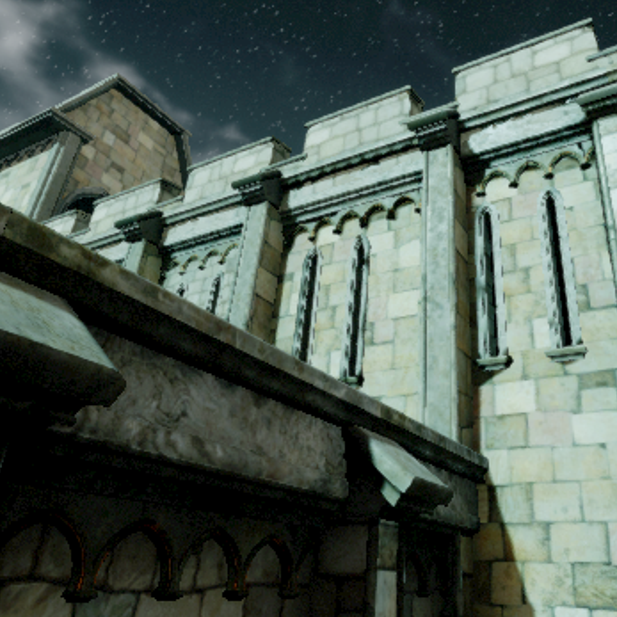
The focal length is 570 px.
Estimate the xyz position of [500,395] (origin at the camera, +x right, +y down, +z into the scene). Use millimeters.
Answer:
(2483, 1104, 7119)

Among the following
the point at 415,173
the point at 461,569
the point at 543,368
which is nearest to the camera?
the point at 461,569

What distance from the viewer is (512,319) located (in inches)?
291

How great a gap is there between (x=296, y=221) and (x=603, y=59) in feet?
19.2

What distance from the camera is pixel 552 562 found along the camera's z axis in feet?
19.6

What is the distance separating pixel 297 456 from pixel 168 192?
10.8m

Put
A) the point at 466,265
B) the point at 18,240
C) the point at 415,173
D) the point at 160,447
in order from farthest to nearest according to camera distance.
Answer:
the point at 415,173
the point at 466,265
the point at 160,447
the point at 18,240

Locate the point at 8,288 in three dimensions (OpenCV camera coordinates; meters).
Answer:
(-1.15, -0.09, 2.46)

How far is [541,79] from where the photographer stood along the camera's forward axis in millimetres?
8323

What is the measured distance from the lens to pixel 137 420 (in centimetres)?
315

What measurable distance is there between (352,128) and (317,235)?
2186mm

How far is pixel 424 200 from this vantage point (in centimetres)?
832

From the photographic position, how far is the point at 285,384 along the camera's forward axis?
402 cm

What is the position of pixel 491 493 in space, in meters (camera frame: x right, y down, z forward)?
(2.19, 2.17, 6.67)

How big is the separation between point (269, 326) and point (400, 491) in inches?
241

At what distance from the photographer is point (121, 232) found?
12.5 m

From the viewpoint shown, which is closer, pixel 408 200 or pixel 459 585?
pixel 459 585

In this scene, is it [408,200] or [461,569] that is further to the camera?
[408,200]

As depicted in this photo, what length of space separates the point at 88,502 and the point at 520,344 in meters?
5.65

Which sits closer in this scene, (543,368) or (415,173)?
(543,368)

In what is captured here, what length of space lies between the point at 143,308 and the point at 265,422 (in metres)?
1.25

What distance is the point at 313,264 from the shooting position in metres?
10.2

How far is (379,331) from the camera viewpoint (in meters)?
8.64
